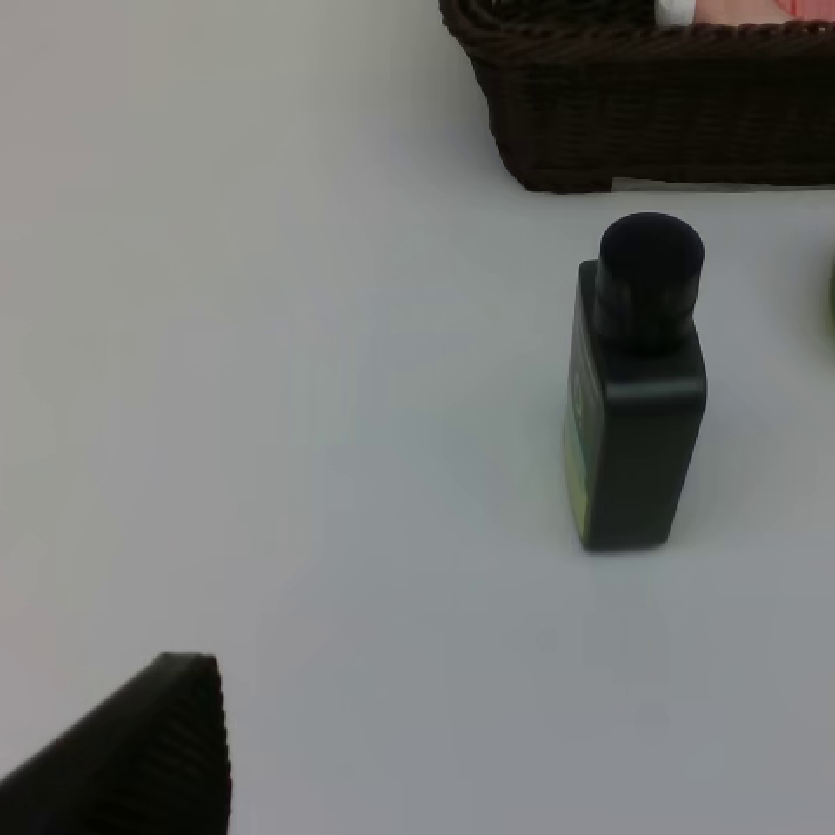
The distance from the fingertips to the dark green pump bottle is 0.22 m.
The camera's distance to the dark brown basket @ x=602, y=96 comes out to 0.47 m.
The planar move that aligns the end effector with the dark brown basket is 0.04 m right and 0.02 m up.
